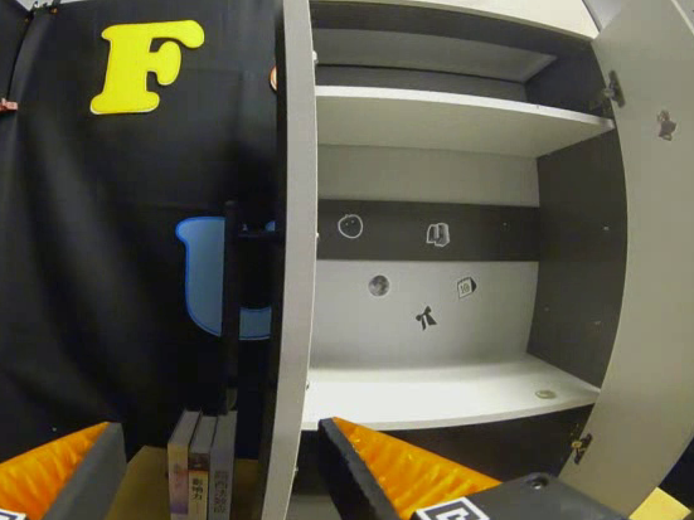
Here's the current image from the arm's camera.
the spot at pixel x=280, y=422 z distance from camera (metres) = 0.198
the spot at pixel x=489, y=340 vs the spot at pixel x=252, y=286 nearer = spot at pixel x=489, y=340
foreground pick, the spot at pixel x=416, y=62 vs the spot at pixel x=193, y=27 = spot at pixel x=416, y=62
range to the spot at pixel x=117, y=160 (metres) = 0.813
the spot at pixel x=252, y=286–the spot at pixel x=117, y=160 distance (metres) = 0.481
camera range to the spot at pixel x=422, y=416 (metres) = 0.513
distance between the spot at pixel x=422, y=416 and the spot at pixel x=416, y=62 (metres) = 0.677
